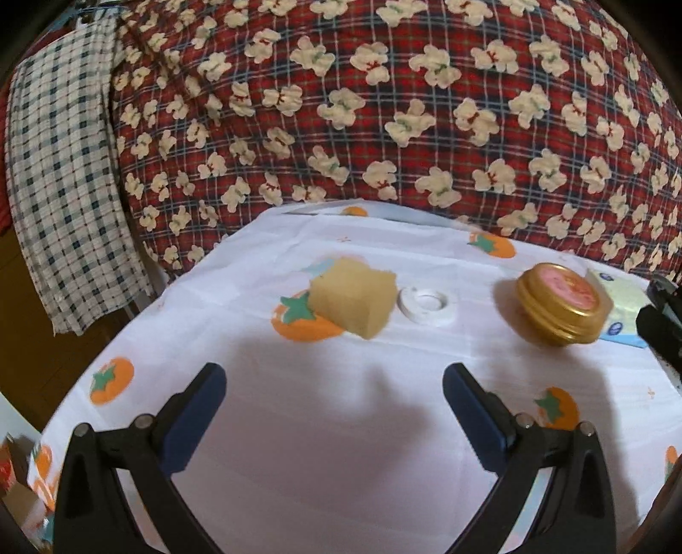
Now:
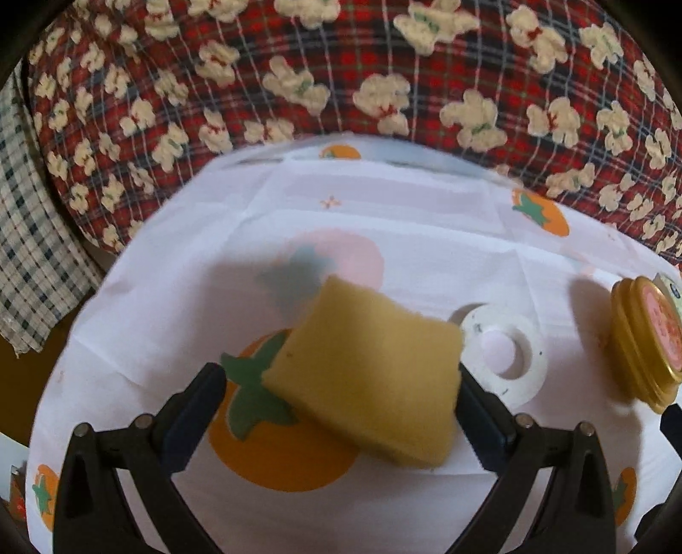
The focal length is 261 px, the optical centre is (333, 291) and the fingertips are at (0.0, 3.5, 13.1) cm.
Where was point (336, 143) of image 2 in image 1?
[352, 205]
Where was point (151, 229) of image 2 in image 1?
[230, 242]
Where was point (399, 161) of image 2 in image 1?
[392, 218]
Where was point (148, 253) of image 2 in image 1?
[231, 253]
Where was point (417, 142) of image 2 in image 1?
[404, 205]
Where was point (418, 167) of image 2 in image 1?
[405, 221]
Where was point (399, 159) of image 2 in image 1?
[392, 216]
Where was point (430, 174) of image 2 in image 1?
[411, 225]
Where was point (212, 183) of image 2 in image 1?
[268, 222]
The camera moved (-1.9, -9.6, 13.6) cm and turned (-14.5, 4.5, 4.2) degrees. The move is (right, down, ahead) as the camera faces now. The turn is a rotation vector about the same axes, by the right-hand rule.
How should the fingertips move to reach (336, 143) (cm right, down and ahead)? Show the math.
In image 1: (352, 205)
Lens distortion: too large to triangulate
Depth by eye ≈ 27.4 cm
Right of the camera ≈ 0.4 cm
Down from the camera ≈ -17.6 cm
Offset = (right, down, depth) − fingertips = (0.4, -17.6, 27.4) − (0.0, 3.5, 13.1) = (0.4, -21.1, 14.3) cm
Between the fingers? no
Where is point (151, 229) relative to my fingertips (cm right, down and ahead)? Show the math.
In image 1: (230, 242)
Lens distortion: too large to triangulate
Depth by eye ≈ 21.1 cm
Right of the camera ≈ -18.4 cm
Down from the camera ≈ -6.3 cm
Offset = (right, down, depth) − fingertips = (-18.4, -6.3, 21.1) − (0.0, 3.5, 13.1) = (-18.4, -9.8, 8.0) cm
Between the fingers? no
